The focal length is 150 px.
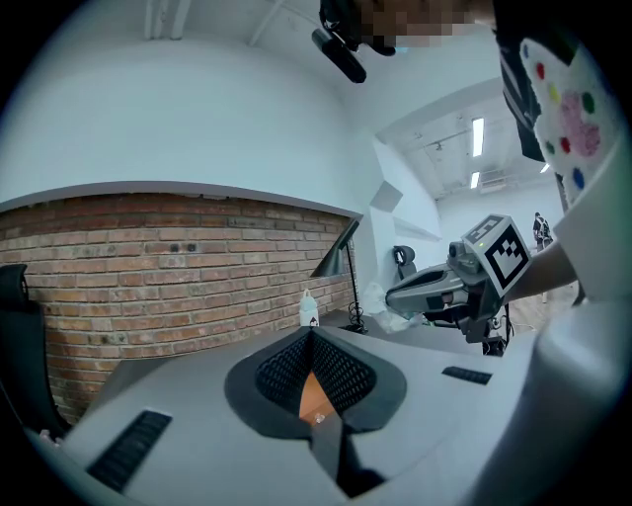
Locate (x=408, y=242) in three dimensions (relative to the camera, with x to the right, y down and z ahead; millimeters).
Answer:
(1593, -184, 2319)

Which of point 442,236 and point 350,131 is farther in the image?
point 442,236

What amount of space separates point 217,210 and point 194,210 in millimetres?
109

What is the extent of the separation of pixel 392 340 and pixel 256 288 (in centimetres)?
66.5

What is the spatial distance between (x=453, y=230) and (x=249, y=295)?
6379 mm

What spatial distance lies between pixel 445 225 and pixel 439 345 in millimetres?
5968

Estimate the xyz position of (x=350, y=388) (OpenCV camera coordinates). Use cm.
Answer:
(1.9, 7.4, 6.3)

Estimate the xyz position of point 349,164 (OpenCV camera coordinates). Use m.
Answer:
(0.275, -0.735, 1.109)

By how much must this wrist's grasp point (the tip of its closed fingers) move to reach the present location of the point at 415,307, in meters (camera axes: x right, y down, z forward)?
(0.125, 0.020, 0.062)

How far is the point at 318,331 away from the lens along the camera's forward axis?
96 millimetres

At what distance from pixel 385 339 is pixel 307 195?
0.806 meters

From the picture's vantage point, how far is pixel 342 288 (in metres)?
1.084

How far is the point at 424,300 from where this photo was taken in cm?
16.2

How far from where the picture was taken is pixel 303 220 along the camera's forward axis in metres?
0.931

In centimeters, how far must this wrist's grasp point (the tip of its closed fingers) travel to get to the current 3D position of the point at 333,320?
80.3

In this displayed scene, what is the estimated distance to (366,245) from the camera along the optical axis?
44.41 inches

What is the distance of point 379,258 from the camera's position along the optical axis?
1085mm

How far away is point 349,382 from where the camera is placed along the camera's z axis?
0.212 feet

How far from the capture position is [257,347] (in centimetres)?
57.0

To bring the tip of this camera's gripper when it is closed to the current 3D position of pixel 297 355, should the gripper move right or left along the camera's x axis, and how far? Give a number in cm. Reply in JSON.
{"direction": "left", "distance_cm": 1.9}

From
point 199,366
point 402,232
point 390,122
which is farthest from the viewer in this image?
point 402,232

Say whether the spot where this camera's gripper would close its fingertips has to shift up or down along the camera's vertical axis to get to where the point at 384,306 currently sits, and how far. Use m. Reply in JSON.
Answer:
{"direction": "down", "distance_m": 0.027}

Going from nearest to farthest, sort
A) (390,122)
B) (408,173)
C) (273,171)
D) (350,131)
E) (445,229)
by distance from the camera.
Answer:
(273,171), (390,122), (350,131), (408,173), (445,229)

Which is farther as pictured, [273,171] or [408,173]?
[408,173]

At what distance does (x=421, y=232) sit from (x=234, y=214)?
10.477 feet

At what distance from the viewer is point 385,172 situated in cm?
101.1

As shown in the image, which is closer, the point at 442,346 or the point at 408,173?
the point at 442,346
